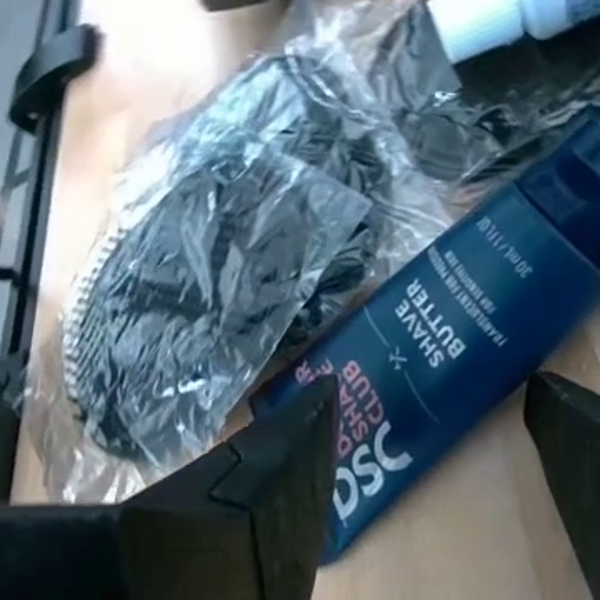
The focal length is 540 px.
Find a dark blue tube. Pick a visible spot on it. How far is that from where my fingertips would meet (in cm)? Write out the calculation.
Where the fingertips would meet: at (435, 396), depth ≈ 10.9 cm
Dark blue tube: at (465, 322), depth ≈ 10.1 cm
Forward = object depth - fingertip depth = 10.1 - 10.9 = -0.8 cm
Right of the fingertips ≈ 0.5 cm
Down from the fingertips ≈ -1.5 cm
Total distance = √(forward² + right² + down²) = √((-0.8)² + 0.5² + (-1.5)²) = 1.8 cm
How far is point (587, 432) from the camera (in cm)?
8.3
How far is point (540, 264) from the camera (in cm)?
9.8
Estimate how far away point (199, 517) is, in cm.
4.5
